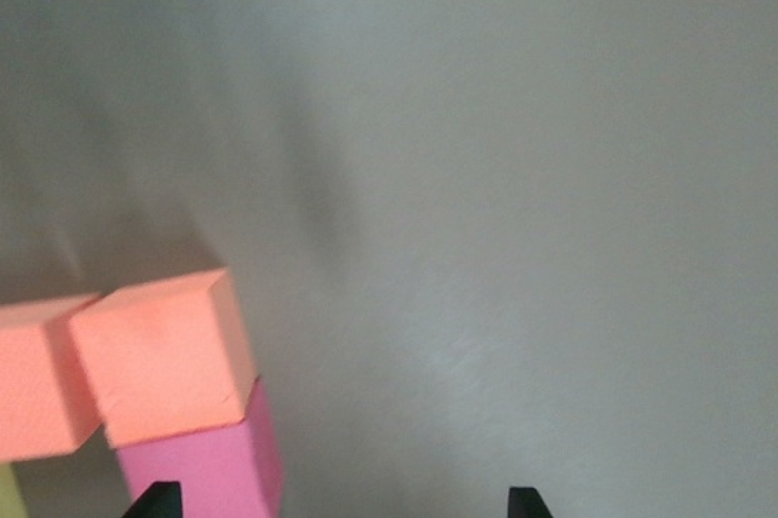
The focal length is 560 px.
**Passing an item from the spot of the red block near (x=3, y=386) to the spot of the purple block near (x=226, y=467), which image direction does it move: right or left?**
Right.

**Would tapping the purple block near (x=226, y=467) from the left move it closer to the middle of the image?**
Yes.

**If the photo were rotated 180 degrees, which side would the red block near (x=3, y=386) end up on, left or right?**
Right.

